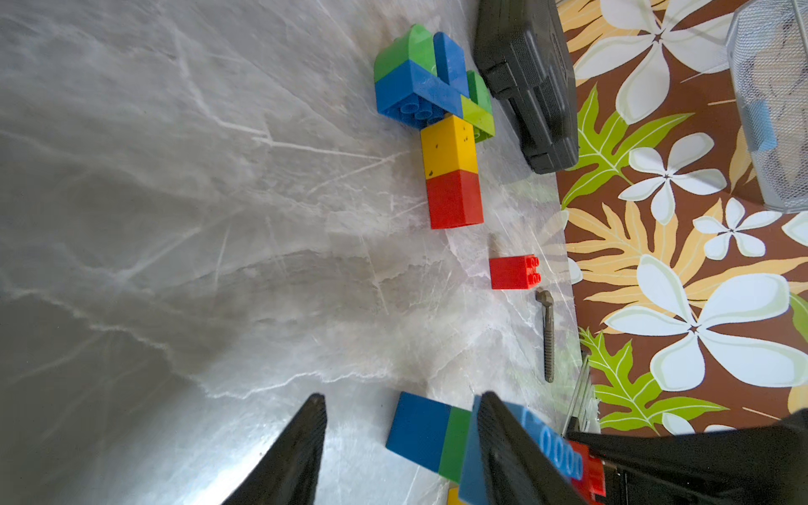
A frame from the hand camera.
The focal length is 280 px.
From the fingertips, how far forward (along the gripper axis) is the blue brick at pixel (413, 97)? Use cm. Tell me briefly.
15.1 centimetres.

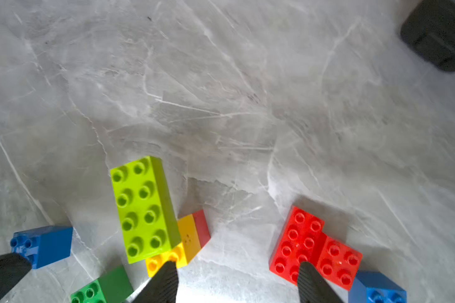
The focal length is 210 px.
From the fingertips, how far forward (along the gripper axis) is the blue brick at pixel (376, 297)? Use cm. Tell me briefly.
4.4 centimetres.

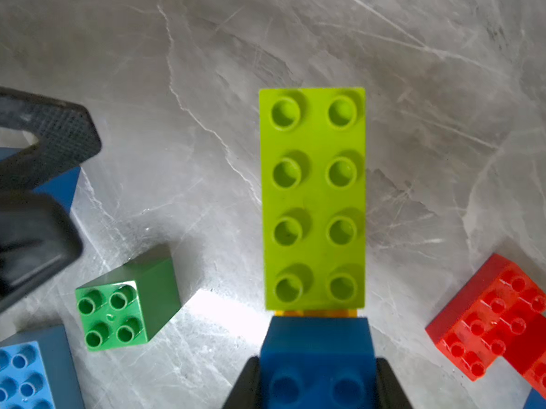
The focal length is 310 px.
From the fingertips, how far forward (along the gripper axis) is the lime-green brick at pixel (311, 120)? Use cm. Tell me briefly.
2.9 centimetres.

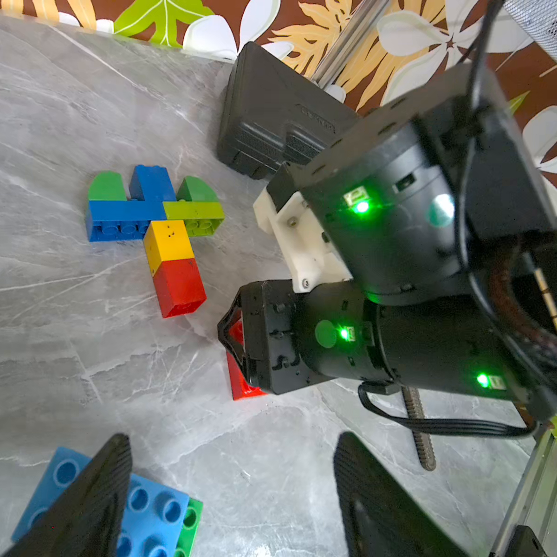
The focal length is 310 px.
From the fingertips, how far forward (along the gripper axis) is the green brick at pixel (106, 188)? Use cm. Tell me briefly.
21.2 centimetres.

